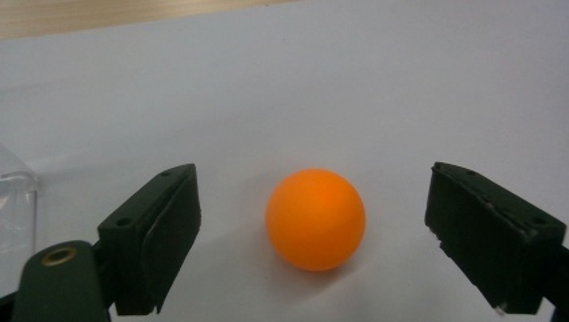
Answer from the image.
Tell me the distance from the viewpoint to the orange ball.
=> 101 mm
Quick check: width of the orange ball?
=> 38 mm
